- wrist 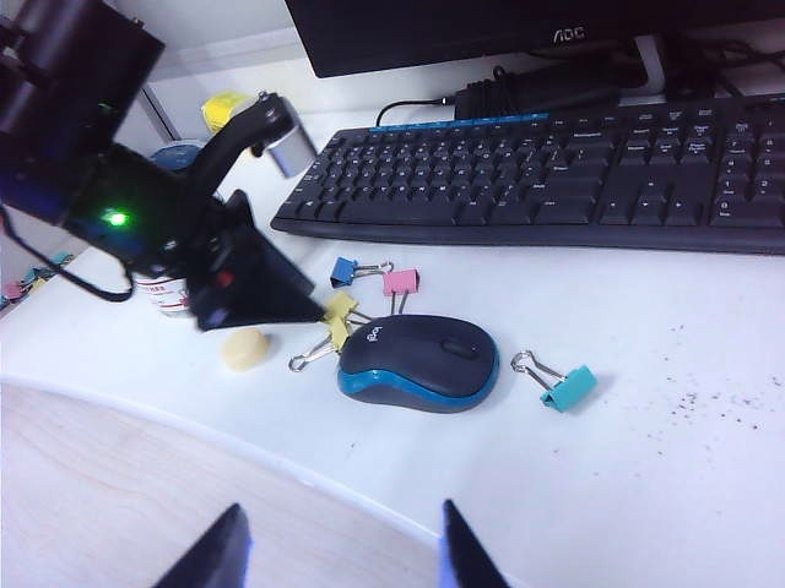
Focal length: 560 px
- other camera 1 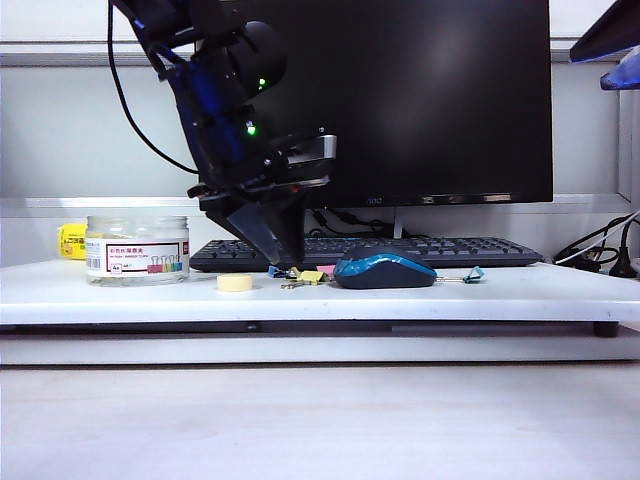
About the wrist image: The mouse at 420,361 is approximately 5.4 centimetres in width.
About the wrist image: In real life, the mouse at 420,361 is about 9.5 centimetres long.
